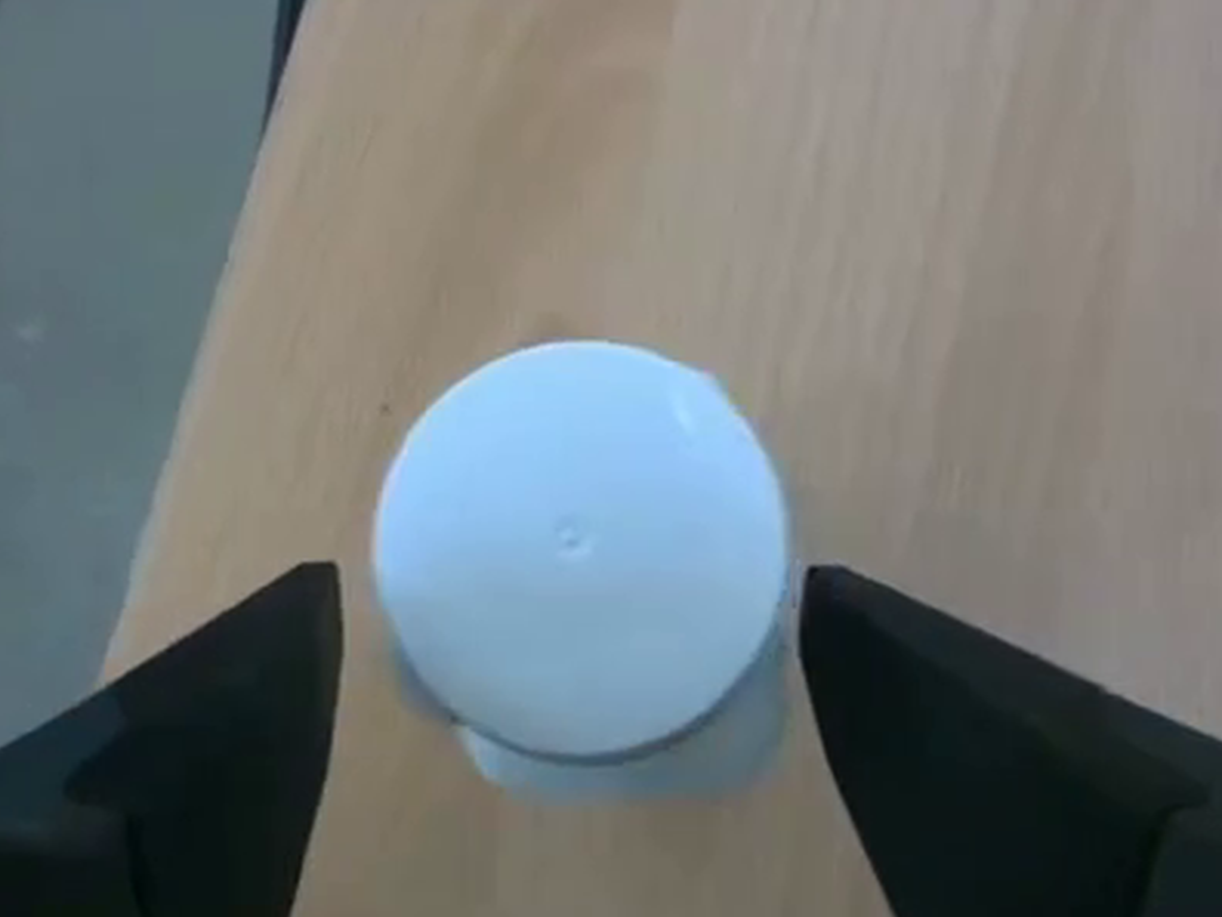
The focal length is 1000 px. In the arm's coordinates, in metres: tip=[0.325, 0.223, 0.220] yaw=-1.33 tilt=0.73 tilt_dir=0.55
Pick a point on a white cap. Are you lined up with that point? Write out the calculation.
White cap: pixel (581, 529)
Going straight down, the gripper lands at: (576, 605)
Offset right in the image ≈ 0.005 m
Offset up in the image ≈ 0.004 m
Image right, in the arm's axes = (cos(yaw), sin(yaw)) = (cos(-1.33), sin(-1.33)) = (0.238, -0.971)
Image up, in the arm's axes = (-sin(yaw), cos(yaw)) = (0.971, 0.238)
Move = offset right * image right + offset up * image up = 0.005 * (0.238, -0.971) + 0.004 * (0.971, 0.238) = (0.005, -0.004) m
Target = tip + move = (0.325, 0.223) + (0.005, -0.004) = (0.330, 0.219) m
Distance to move = sqrt(0.005^2 + (-0.004)^2) = 0.006 m
Lined up (within 0.02 m)? 0.006 < 0.02, so yes
